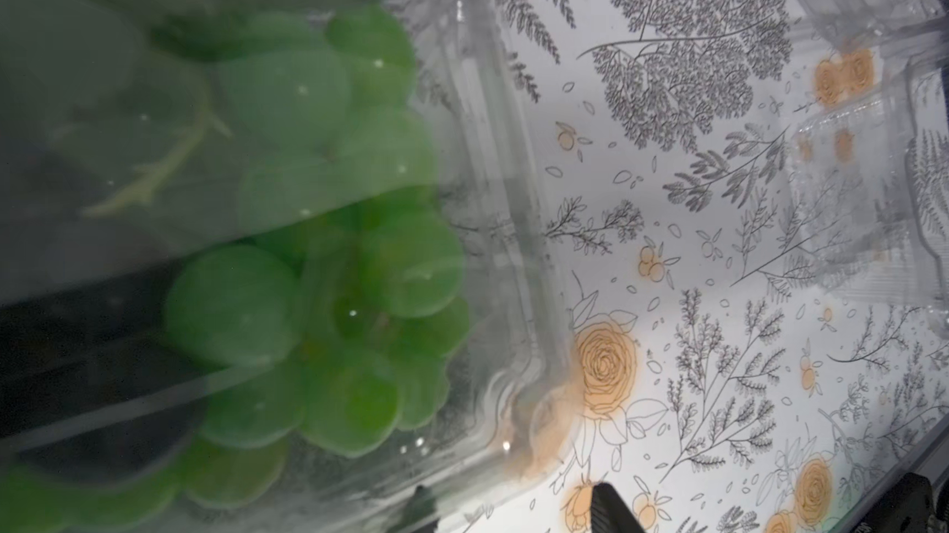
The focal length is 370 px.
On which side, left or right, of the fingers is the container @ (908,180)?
right

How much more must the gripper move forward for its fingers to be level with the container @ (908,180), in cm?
22.8

